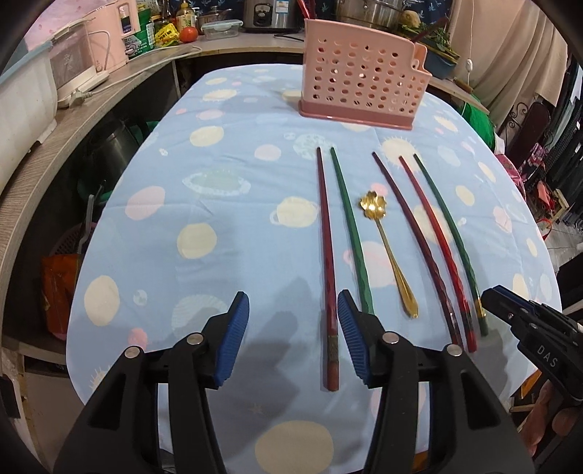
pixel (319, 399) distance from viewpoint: 11.9 centimetres
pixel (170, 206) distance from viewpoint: 19.2 centimetres
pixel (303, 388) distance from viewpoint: 12.3 centimetres
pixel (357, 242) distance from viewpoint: 18.3 centimetres
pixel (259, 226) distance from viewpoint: 18.7 centimetres
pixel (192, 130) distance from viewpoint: 26.0 centimetres
